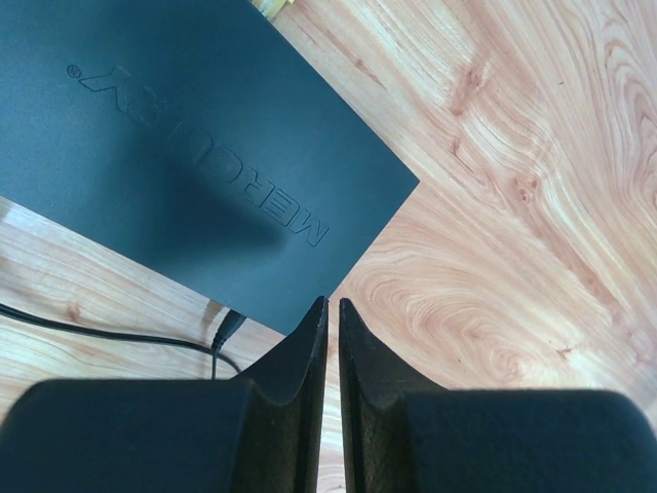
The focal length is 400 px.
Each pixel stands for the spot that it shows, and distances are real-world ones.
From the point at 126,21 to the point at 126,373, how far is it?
0.152 m

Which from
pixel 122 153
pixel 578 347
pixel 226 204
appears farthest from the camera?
pixel 578 347

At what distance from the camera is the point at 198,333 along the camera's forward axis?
7.85 inches

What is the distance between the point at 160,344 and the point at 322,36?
0.158 metres

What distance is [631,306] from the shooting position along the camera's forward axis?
1.310 feet

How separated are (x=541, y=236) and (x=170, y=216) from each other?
0.840 ft

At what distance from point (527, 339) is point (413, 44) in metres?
0.259

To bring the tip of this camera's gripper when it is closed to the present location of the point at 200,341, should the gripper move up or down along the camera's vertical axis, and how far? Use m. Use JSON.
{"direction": "down", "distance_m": 0.026}

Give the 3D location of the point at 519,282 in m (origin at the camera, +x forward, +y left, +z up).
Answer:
(0.302, -0.140, -0.025)

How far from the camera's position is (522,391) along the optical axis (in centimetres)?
3.3

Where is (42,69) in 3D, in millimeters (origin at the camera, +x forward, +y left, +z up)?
(115, 85, 52)

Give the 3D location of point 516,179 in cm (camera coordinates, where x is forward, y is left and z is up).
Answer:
(25.7, -11.7, 4.5)

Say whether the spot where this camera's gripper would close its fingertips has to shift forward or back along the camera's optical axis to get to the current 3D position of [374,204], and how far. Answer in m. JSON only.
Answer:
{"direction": "forward", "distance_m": 0.036}

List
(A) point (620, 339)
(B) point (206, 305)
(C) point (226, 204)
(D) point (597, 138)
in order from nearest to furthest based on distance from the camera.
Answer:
(C) point (226, 204), (B) point (206, 305), (D) point (597, 138), (A) point (620, 339)

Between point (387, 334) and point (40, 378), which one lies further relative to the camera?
point (387, 334)

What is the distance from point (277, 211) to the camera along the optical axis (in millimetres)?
166

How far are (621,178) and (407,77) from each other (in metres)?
0.220

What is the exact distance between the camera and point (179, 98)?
13.4 cm

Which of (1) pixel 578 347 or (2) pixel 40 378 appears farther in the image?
(1) pixel 578 347

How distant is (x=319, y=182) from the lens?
0.169 m

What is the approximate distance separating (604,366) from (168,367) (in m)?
0.440

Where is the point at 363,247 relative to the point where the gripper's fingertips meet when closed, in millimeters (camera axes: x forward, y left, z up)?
(43, -15, 22)

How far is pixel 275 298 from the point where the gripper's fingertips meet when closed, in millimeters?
42

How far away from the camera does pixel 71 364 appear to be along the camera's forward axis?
17.7 centimetres

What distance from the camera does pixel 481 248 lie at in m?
0.268

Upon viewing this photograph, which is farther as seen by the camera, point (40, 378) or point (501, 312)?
point (501, 312)

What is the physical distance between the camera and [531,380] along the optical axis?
0.368 m
